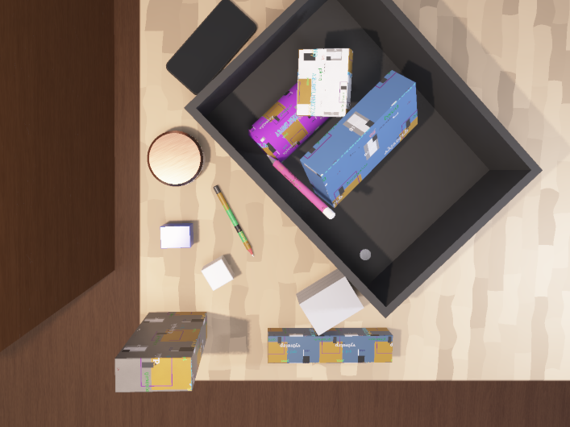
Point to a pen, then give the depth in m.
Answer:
(302, 188), 0.650 m

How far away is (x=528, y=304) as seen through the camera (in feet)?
2.646

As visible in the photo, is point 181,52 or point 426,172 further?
point 426,172

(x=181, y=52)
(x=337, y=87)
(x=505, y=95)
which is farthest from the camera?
(x=505, y=95)

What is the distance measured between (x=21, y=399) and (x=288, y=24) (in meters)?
1.660

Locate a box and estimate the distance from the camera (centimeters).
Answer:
(324, 82), 63.5 centimeters

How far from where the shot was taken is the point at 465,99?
65.4 centimetres

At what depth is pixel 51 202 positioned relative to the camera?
43.81 inches

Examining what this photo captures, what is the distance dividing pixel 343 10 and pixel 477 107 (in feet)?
0.857

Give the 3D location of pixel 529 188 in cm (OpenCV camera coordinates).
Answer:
(40.3, -4.1, 78.8)

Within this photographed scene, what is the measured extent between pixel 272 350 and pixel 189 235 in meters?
0.223

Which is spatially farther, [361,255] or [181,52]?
[361,255]

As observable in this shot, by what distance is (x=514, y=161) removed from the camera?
68.2 centimetres

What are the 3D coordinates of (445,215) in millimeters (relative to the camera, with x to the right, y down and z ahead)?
(258, 3, 767)

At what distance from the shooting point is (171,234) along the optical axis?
0.719 metres

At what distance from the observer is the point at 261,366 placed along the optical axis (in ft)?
2.581

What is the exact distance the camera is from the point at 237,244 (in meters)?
0.766

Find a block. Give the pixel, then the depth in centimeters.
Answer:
[329, 301], 72.2 centimeters

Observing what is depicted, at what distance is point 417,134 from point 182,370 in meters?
0.500

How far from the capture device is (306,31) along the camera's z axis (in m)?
0.739
